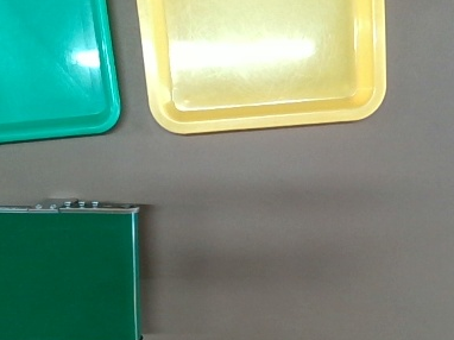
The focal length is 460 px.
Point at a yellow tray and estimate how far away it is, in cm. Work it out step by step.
Position in the image: (262, 6)
Endpoints: (141, 24), (383, 19)
Apparent span = sqrt((383 - 141)^2 + (24 - 19)^2) = 242 px
True span: about 26.1 cm
Distance from the camera = focal length * true span / apparent span = 460 * 26.1 / 242 = 49.6 cm
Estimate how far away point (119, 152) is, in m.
0.541
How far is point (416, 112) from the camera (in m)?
0.544
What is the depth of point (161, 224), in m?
0.560
